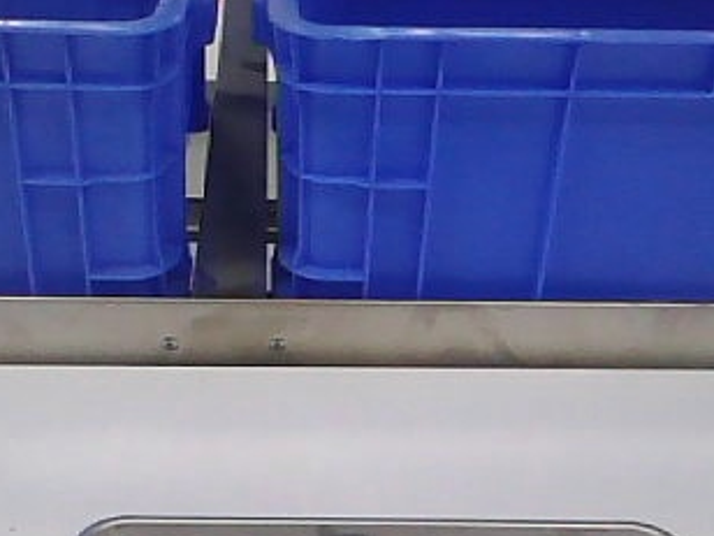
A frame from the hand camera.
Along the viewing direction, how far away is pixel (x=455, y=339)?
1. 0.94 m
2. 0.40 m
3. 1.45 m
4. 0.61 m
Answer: 4
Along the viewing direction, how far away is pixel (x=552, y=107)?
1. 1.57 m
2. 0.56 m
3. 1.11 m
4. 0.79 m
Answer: 2
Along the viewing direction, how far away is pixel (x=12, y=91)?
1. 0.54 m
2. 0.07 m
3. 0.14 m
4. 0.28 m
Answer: 1
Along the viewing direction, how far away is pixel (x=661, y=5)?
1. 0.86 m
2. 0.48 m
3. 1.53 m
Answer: 1
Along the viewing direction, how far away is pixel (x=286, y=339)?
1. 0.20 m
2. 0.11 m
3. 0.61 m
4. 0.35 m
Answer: 3
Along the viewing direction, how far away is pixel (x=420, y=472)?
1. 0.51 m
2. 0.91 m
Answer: 1
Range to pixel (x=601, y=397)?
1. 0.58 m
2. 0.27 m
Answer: 1
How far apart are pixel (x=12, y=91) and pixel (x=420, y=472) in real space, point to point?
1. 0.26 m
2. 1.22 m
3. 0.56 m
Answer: 1
